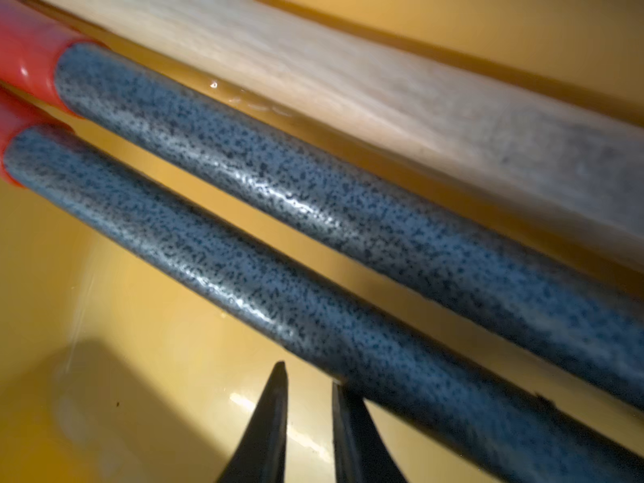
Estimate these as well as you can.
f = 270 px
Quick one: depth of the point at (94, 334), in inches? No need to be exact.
about 6 in
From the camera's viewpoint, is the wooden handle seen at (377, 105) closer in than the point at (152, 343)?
yes
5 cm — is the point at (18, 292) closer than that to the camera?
no
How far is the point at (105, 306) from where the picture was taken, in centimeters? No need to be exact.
about 16 cm
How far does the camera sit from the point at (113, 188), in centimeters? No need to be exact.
about 8 cm
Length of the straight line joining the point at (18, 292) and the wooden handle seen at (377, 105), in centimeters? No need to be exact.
about 19 cm
